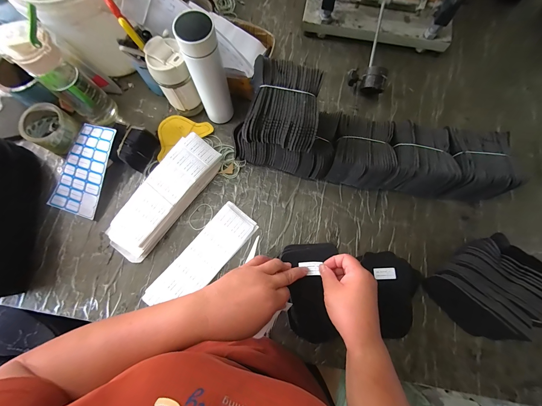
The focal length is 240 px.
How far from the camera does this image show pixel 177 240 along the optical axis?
0.52 metres

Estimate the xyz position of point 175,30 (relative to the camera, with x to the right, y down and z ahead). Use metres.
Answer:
(-0.146, -0.264, 0.362)

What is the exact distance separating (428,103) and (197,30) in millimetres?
548

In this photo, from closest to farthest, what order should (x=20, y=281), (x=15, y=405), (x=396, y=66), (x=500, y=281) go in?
(x=15, y=405), (x=500, y=281), (x=20, y=281), (x=396, y=66)

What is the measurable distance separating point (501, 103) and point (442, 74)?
15.3 centimetres

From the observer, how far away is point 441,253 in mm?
507

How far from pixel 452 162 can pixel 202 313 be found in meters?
0.50

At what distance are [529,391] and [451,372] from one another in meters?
0.14

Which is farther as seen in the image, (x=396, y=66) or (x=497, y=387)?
(x=396, y=66)

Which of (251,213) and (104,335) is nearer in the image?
(104,335)

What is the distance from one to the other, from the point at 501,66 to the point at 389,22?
30.4cm

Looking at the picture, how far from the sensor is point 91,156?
1.696ft

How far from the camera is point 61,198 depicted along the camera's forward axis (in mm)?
529

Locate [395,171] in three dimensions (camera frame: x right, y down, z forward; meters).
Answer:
(0.240, -0.060, 0.458)

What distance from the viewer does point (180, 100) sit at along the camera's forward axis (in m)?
0.51

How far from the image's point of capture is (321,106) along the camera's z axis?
59.2 centimetres

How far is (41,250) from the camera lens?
49.4 centimetres

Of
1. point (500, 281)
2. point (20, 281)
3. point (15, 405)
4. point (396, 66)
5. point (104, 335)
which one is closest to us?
point (15, 405)

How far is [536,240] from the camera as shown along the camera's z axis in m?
0.51

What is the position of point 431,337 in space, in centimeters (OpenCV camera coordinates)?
(32.0, 26.8, 47.3)

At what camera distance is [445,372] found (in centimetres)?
45.6

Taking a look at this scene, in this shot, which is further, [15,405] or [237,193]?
[237,193]

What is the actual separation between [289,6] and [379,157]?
507 mm
